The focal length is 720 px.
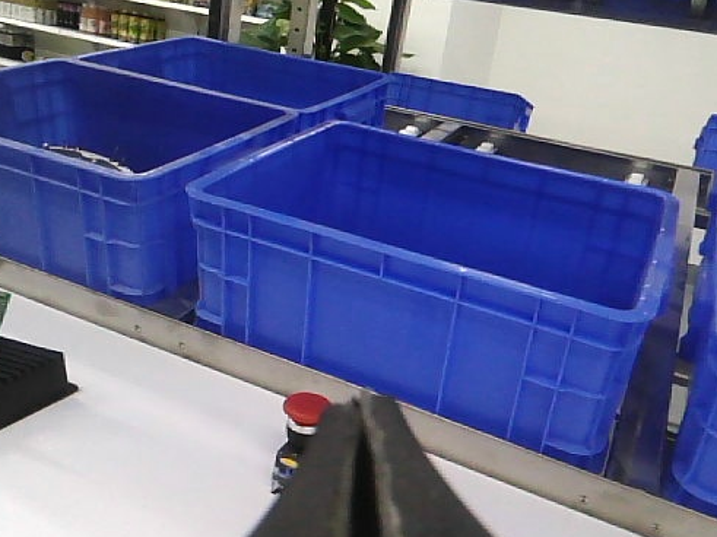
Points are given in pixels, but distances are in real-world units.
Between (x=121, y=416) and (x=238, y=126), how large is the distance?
489 mm

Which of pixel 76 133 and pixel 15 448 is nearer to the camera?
pixel 15 448

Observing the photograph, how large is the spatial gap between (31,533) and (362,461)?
0.470 meters

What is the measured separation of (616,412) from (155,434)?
384mm

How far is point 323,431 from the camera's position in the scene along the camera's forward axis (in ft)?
0.332

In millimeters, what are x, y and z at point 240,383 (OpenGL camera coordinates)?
(-116, -113, -707)

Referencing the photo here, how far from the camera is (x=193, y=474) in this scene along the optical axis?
1.853 ft

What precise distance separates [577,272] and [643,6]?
5.505 ft

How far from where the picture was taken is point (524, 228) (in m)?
0.856

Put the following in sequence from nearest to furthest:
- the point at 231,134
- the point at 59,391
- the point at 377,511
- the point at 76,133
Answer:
1. the point at 377,511
2. the point at 59,391
3. the point at 231,134
4. the point at 76,133

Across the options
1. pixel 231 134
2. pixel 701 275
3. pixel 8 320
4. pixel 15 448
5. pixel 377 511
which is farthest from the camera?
pixel 231 134

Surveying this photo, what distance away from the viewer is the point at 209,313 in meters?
0.723

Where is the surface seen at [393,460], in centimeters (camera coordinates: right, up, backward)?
(0.4, -2.4, -9.1)

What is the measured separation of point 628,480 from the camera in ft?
1.924

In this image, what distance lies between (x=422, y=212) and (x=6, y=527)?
1.903 feet

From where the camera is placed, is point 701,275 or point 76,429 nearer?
point 76,429

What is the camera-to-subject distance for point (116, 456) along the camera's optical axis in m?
0.573

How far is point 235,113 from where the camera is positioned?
98.2 cm

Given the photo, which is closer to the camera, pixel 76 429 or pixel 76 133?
pixel 76 429

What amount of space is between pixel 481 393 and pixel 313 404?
0.158 metres

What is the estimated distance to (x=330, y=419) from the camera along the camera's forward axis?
105mm

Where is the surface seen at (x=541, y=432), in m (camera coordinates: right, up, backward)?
(0.152, -0.137, -0.607)

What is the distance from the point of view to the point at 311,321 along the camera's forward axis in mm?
667
